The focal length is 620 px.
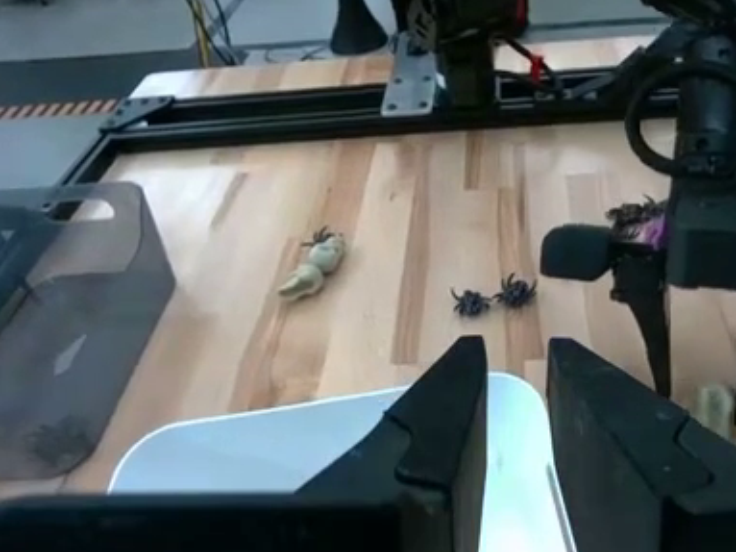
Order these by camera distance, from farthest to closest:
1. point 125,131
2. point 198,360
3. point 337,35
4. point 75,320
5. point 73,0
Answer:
point 73,0 > point 337,35 > point 125,131 > point 75,320 > point 198,360

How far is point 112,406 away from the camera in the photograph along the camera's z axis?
427mm

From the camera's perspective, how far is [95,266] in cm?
53.0

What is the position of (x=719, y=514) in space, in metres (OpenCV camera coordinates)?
(0.029, 0.020, 0.048)

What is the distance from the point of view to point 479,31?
0.53 meters

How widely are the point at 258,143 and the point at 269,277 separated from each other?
0.20 metres

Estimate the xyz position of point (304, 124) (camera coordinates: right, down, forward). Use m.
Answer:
(-0.061, -0.150, 0.626)

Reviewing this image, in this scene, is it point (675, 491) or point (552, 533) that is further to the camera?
point (552, 533)

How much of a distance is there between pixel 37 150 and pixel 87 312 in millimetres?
2430

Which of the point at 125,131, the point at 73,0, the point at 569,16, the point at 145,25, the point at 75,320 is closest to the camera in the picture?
the point at 75,320

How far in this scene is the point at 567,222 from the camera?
0.47m

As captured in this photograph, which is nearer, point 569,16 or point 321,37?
point 569,16

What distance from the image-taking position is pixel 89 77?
3062mm

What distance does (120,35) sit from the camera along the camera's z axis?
338.9 centimetres

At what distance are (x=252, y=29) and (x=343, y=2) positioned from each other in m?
0.66

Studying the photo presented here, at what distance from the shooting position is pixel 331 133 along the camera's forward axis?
0.62 metres

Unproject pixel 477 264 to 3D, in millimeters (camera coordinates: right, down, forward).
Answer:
(83, -9, 461)

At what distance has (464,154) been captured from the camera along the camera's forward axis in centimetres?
56.6

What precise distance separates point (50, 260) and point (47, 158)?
2.28 metres

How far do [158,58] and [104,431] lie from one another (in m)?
3.01

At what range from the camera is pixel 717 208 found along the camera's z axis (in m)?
0.26

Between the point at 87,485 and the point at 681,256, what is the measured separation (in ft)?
1.16

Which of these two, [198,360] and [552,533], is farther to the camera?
[198,360]
